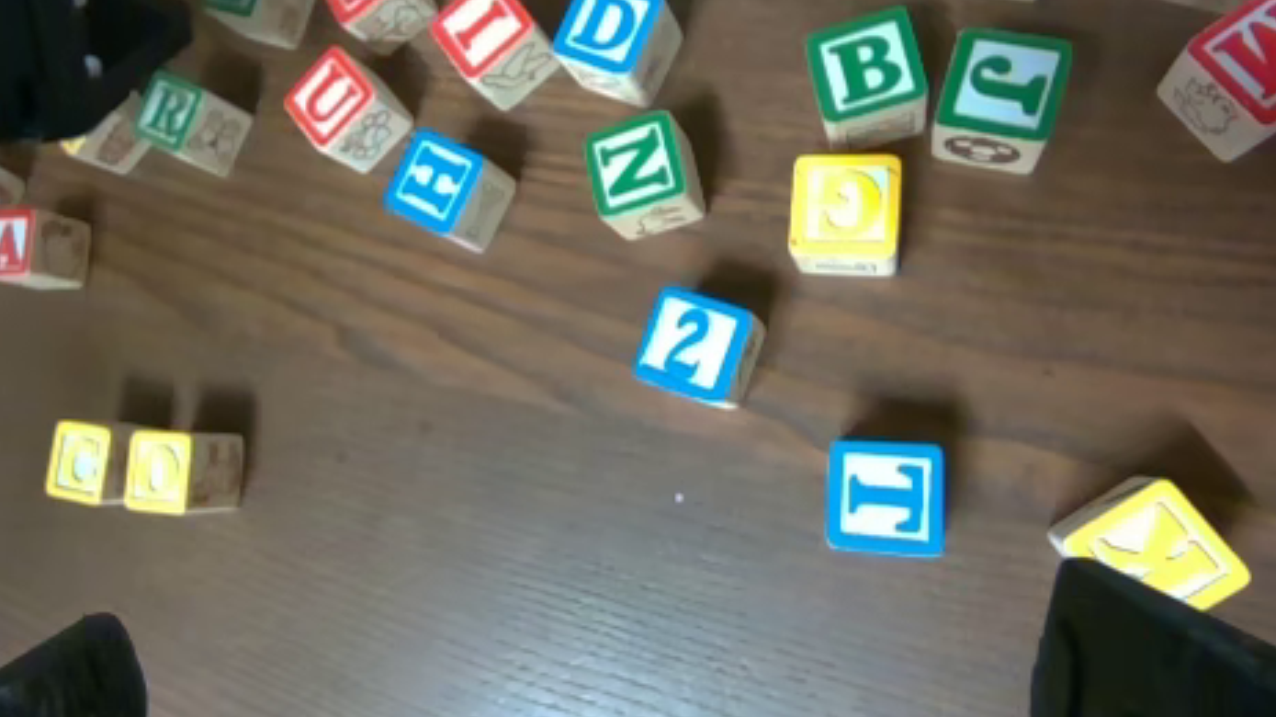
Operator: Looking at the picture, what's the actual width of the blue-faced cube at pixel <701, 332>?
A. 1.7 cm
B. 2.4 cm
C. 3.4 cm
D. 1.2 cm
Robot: C.
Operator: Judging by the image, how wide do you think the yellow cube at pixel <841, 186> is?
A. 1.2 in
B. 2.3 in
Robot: A.
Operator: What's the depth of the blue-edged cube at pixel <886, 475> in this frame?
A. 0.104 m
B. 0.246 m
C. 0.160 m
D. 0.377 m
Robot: B.
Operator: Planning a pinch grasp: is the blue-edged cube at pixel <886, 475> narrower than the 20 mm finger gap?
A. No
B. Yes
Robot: A.
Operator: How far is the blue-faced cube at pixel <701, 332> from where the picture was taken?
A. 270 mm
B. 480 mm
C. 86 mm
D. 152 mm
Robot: A.
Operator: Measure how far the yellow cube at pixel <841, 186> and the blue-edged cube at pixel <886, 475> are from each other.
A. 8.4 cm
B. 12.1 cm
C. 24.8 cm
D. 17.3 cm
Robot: A.
